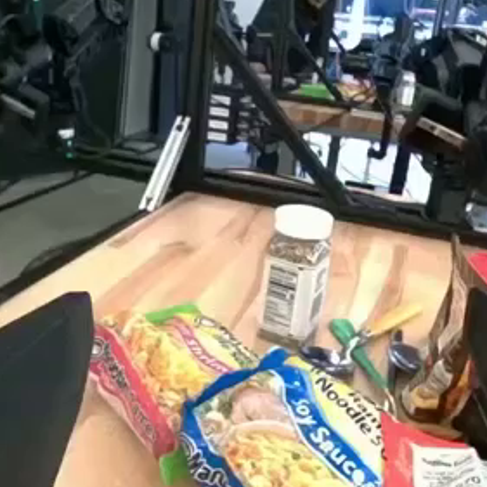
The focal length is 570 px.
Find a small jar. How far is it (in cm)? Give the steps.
Location: (298, 252)
Endpoints: (266, 272), (326, 279)
Size in the image = √((326 − 266)² + (279 − 272)²) = 60 px
Physical size ≈ 4.8 cm
Distance = focal length × physical size / size in the image = 570 × 4.8 / 60 = 45.6 cm
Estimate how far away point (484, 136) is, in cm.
51.9
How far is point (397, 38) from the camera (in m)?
1.81
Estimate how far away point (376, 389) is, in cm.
40.9
